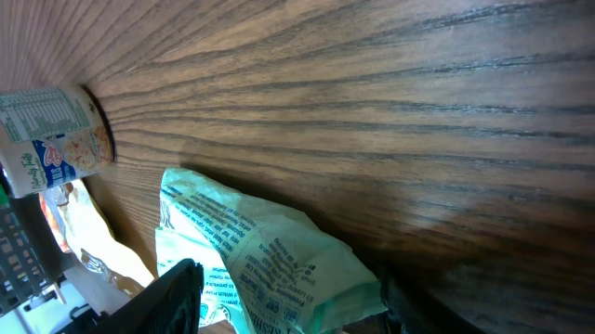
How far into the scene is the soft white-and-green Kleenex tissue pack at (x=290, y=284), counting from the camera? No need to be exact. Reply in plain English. Maybe 80 millimeters.
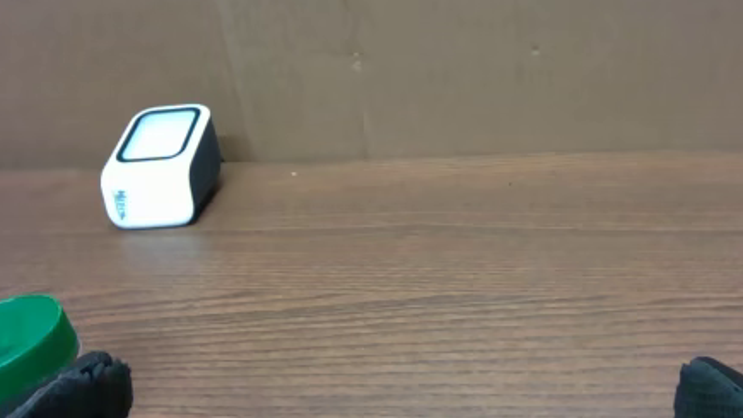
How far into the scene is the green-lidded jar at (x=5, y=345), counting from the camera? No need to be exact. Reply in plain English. Maybe 274 millimeters.
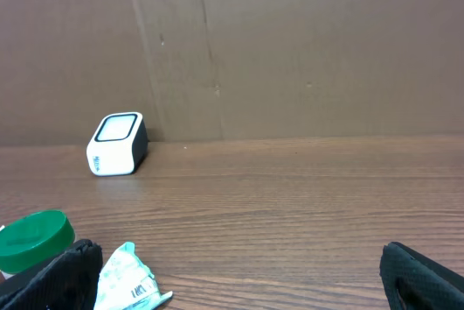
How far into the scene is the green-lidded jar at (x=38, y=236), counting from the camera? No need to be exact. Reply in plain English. Maybe 274 millimeters.
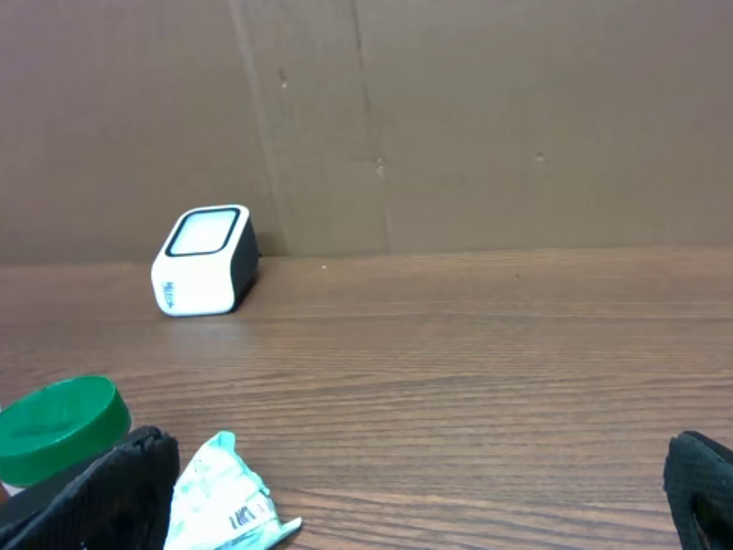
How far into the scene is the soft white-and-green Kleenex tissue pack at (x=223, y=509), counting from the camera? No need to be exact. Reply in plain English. Maybe 276 millimeters.
